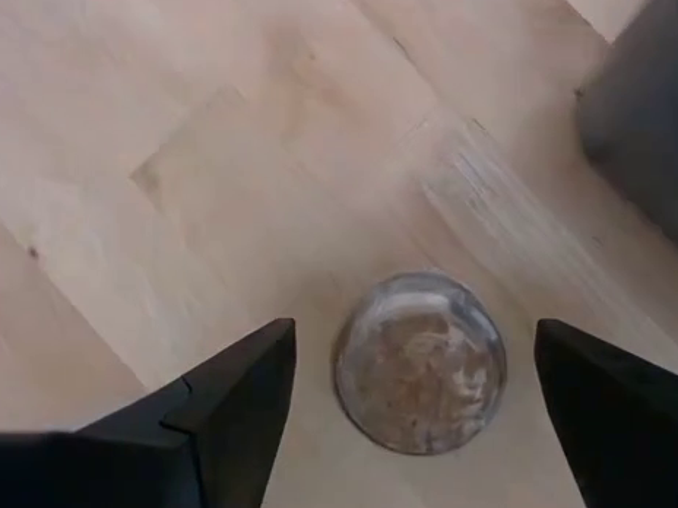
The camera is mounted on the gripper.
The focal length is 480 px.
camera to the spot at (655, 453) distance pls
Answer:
approximately 6.4 cm
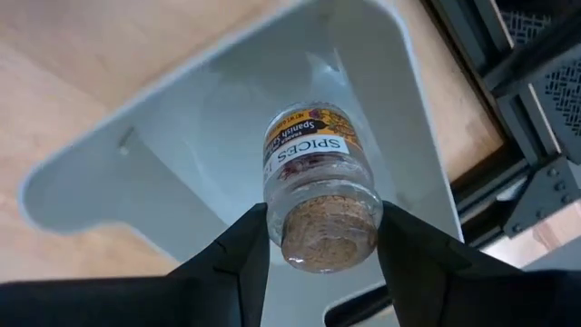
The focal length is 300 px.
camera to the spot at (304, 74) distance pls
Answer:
approximately 16.5 cm
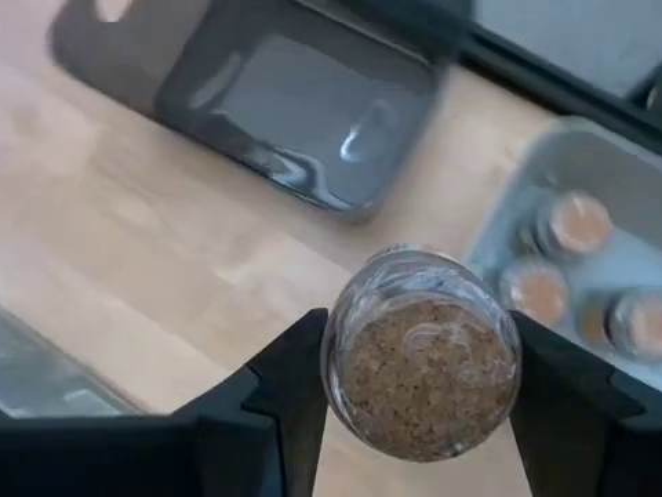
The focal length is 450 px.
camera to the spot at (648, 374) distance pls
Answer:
approximately 24.8 cm
